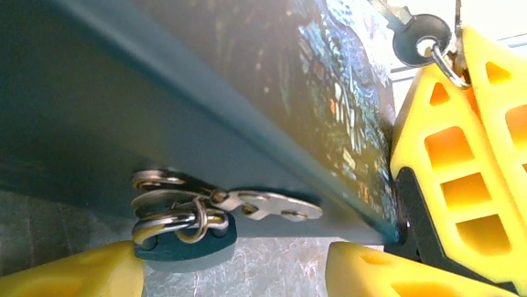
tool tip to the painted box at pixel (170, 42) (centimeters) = 7.0
